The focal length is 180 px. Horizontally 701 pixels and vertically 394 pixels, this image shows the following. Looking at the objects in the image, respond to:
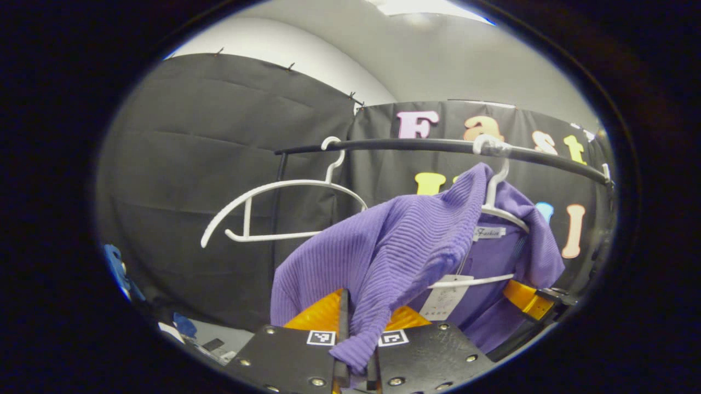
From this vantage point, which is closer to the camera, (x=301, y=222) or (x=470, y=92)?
(x=301, y=222)

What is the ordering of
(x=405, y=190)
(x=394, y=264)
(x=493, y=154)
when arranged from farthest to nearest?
1. (x=405, y=190)
2. (x=493, y=154)
3. (x=394, y=264)

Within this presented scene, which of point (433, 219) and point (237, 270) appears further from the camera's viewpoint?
point (237, 270)

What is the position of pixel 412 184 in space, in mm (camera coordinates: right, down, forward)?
(383, -102, 1010)

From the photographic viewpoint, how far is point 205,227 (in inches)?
24.99

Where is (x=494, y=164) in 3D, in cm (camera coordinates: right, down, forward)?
(83.8, -22.6, 73.0)

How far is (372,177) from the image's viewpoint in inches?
45.62

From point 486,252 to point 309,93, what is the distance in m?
1.399

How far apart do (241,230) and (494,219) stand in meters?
1.005

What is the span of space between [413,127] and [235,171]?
113.9 centimetres

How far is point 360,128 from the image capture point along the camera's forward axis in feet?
4.327

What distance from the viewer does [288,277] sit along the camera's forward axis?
137 mm

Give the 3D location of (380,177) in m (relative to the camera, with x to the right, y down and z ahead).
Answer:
(0.203, -0.164, 1.131)

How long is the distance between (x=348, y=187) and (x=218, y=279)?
1.101 meters

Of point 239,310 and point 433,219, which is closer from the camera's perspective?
point 433,219

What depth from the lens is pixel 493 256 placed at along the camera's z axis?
0.527 ft

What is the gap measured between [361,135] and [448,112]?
2.319 feet

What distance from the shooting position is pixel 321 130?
1.163 meters

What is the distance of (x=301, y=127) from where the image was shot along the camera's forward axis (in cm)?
104.3

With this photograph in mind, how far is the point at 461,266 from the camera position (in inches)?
6.52

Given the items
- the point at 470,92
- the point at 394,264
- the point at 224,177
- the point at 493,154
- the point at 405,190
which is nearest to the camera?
the point at 394,264

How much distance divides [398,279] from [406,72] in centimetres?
324.7

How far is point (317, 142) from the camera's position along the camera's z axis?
1.144 m
